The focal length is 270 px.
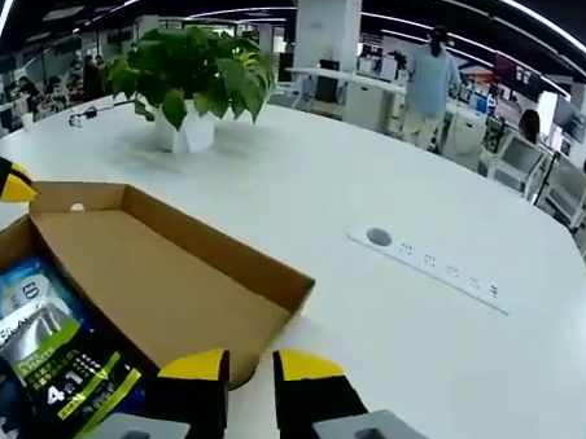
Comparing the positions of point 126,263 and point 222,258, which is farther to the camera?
point 222,258

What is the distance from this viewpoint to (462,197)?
0.569 m

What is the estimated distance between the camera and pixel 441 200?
53.5 centimetres

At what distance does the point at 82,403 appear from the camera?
10.5cm

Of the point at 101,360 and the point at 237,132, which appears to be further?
the point at 237,132

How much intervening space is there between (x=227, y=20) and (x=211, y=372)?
23.782 ft

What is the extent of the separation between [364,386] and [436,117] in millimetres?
2604

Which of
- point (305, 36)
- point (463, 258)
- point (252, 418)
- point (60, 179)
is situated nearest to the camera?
point (252, 418)

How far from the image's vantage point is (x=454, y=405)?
0.191 metres

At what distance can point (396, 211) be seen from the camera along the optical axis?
1.523ft

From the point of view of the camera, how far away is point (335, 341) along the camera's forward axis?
24.9 centimetres

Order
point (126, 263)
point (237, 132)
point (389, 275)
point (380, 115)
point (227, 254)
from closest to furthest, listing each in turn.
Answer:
point (126, 263)
point (227, 254)
point (389, 275)
point (237, 132)
point (380, 115)

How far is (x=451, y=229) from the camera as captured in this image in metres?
0.445

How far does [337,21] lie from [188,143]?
17.265 feet

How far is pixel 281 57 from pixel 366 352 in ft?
19.327

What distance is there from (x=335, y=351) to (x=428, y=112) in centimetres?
253.4

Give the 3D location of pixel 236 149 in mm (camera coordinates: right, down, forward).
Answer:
(-126, -162, 604)

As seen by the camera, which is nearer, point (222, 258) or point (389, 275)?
point (222, 258)

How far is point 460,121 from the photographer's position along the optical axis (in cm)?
224.3

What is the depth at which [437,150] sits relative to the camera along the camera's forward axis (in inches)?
99.94

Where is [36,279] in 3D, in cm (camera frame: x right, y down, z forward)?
(-27.8, 6.4, 19.6)

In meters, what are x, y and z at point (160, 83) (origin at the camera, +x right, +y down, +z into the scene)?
(-0.239, -0.262, 0.425)

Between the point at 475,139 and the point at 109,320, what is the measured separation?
297.4cm
